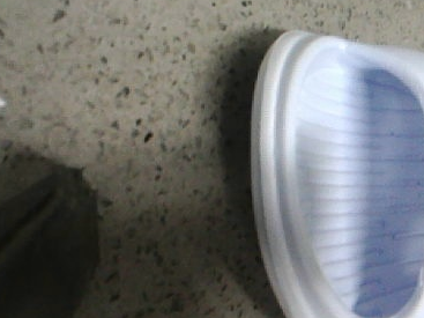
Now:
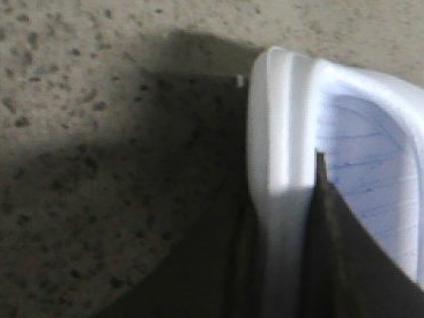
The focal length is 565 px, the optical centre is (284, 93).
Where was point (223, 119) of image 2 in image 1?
hidden
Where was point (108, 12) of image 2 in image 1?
hidden
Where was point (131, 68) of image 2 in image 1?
hidden
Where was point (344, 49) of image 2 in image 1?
out of view
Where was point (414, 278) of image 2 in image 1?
out of view
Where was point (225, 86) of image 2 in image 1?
hidden
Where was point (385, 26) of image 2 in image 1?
out of view
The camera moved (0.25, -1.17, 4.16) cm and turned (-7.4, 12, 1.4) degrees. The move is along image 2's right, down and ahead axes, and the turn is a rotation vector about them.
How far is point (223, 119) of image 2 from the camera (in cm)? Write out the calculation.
Match in image 1: hidden, so can't triangulate
Depth by eye: about 16.2 cm
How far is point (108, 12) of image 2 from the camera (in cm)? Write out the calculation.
Match in image 1: hidden, so can't triangulate
Depth by eye: about 13.2 cm
